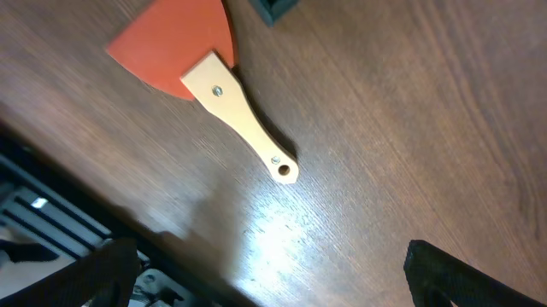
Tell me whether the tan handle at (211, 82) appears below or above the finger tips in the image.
Above
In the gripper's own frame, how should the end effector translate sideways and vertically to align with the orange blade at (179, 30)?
6.8 cm left, 6.9 cm up
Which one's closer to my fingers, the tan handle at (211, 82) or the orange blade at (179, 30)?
The tan handle
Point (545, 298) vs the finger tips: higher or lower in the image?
Lower
